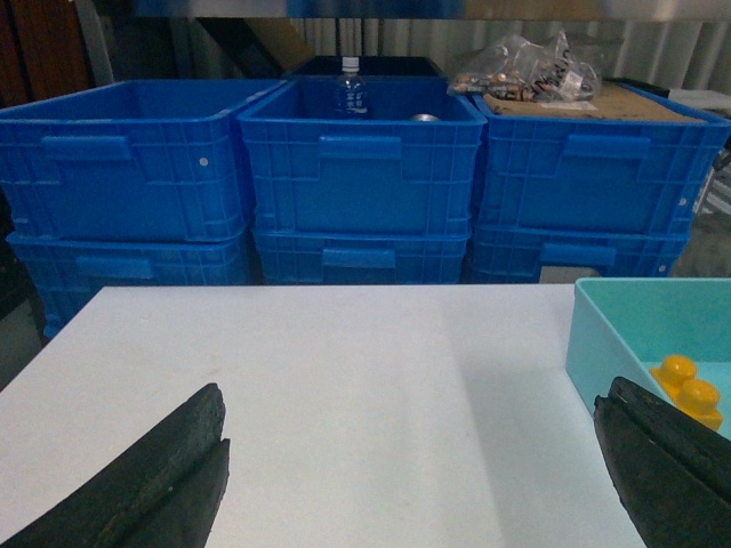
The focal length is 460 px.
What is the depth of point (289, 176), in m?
0.60
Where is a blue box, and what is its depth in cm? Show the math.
Pixel: (386, 174)
Edges: (250, 156), (474, 156)
Size in the image = 474 - 250 = 224 px
Real size ~ 28.8 cm
Depth = focal length * real size / size in the image = 460 * 28.8 / 224 = 59.1 cm
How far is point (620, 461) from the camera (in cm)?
9.5
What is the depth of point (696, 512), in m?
0.08
